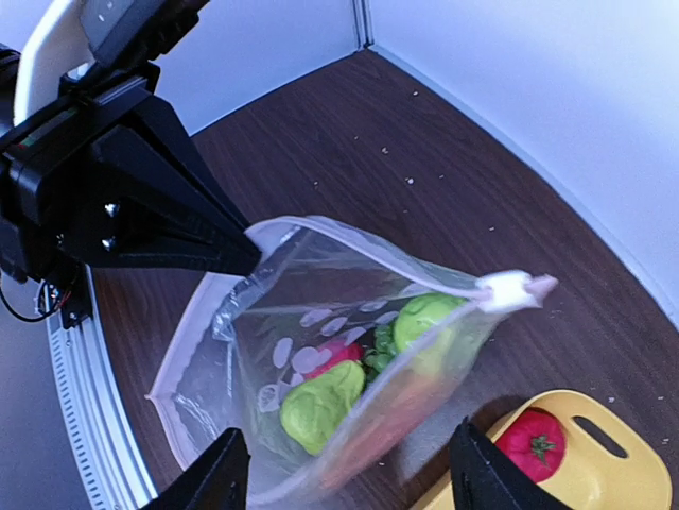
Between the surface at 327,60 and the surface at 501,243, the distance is 56 cm.
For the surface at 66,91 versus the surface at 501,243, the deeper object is the surface at 501,243.
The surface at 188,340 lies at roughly 17 cm from the camera.
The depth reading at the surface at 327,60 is 72 cm.
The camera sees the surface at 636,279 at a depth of 40 cm.
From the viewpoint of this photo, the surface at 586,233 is 44 cm away.
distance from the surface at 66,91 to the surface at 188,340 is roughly 13 cm
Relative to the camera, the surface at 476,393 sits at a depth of 37 cm.
